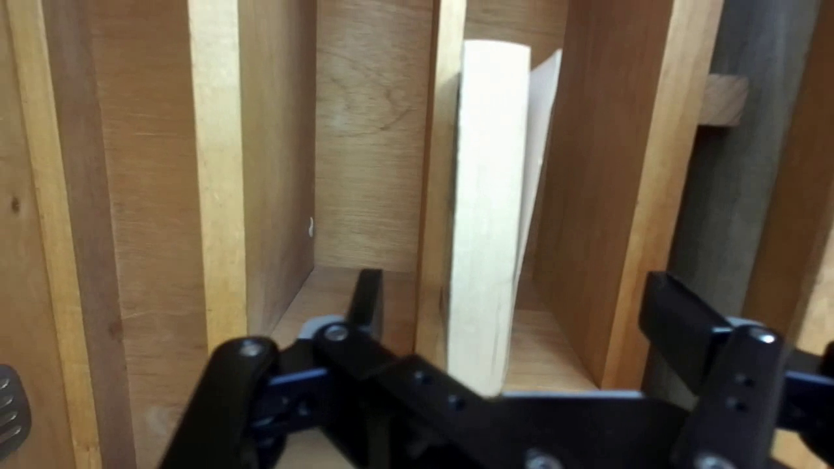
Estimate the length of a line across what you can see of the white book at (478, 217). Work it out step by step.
Physical size: about 2.2 cm
Opposite edges: (454, 216), (519, 219)
Size in pixels = sqrt((519 - 454)^2 + (219 - 216)^2) = 65 px
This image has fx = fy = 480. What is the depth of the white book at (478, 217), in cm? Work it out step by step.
Depth = focal length * physical size / size in pixels = 480 * 2.2 / 65 = 16.2 cm
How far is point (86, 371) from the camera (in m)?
0.318
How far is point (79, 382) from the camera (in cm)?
32.0
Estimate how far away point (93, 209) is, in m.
0.310
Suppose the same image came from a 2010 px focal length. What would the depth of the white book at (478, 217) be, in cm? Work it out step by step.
Depth = focal length * physical size / size in pixels = 2010 * 2.2 / 65 = 68.0 cm
